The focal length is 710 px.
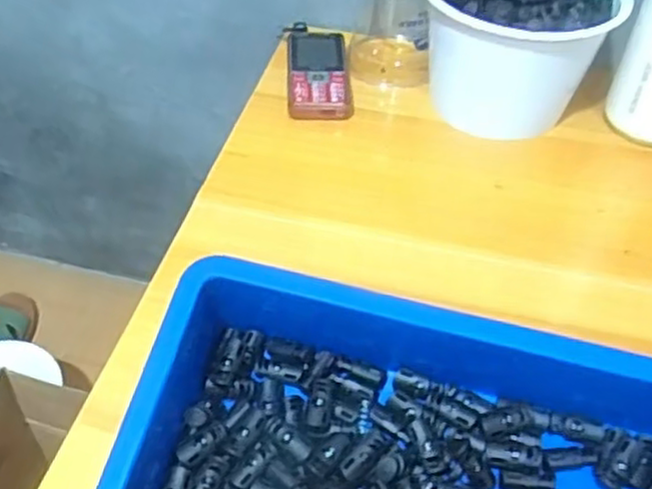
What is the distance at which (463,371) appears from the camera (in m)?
0.392

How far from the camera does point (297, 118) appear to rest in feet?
2.122

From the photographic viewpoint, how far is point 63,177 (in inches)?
40.71

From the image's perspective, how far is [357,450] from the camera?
35.7 centimetres

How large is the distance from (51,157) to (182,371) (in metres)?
0.740

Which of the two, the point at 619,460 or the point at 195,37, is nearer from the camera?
the point at 619,460

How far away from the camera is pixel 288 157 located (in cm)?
61.7

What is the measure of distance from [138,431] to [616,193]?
46.7 cm

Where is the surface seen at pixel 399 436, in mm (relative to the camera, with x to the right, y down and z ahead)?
(38, 100, 370)

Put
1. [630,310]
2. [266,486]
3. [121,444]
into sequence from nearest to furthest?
[121,444], [266,486], [630,310]

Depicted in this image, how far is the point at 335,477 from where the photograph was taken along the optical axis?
0.352m

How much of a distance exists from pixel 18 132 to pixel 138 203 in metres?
0.196

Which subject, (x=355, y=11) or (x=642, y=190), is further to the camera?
(x=355, y=11)

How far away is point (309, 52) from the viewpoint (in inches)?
27.10

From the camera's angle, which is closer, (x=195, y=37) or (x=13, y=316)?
(x=195, y=37)

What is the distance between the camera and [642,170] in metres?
0.639

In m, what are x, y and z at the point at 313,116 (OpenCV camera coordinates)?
(-0.011, -0.114, 0.634)

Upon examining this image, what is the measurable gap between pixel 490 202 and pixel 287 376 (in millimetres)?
294

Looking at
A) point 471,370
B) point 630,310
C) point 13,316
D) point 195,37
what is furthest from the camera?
point 13,316

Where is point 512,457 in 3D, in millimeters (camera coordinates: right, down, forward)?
(94, 107, 360)

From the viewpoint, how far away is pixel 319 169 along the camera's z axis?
2.026 ft

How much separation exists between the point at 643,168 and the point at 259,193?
342mm

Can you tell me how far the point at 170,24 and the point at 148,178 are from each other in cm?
26.4
